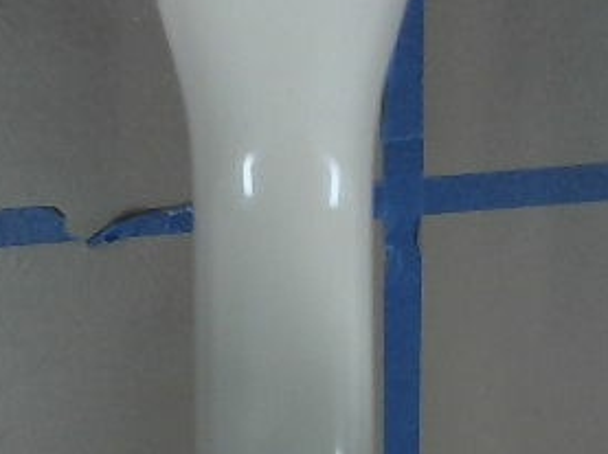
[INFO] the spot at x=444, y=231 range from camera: 0.259 m
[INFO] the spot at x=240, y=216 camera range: 0.131 m
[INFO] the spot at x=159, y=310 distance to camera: 0.259 m
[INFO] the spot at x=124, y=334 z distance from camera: 0.260 m
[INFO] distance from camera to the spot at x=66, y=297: 0.254 m
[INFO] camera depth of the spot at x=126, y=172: 0.244 m
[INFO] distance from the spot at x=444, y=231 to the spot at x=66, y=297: 0.096 m
